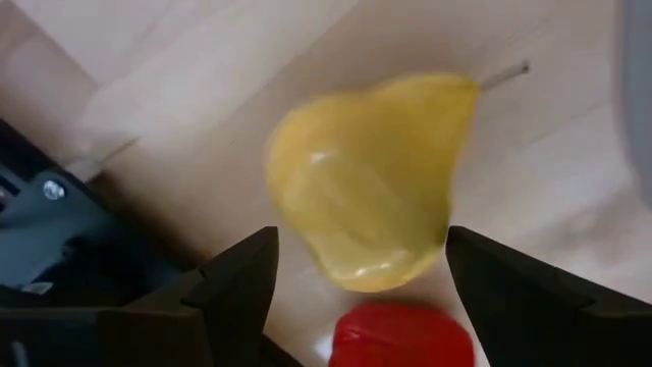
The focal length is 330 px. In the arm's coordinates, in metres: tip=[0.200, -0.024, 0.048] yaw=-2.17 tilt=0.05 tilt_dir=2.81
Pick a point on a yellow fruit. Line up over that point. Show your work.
Yellow fruit: at (369, 175)
Spot straight below the gripper: (359, 243)
Offset right in the picture ≈ 0.002 m
Offset up in the picture ≈ 0.023 m
Picture right, in the arm's axes = (cos(yaw), sin(yaw)) = (cos(-2.17), sin(-2.17)) = (-0.564, -0.826)
Picture up, in the arm's axes = (-sin(yaw), cos(yaw)) = (0.826, -0.564)
Move = offset right × picture right + offset up × picture up = 0.002 × (-0.564, -0.826) + 0.023 × (0.826, -0.564) = (0.018, -0.015) m
Goal = tip + move = (0.200, -0.024) + (0.018, -0.015) = (0.218, -0.039) m
Length of the move = √(0.018² + (-0.015)²) = 0.023 m
Already lined up (within 0.02 m)? 0.023 ≥ 0.02, so no
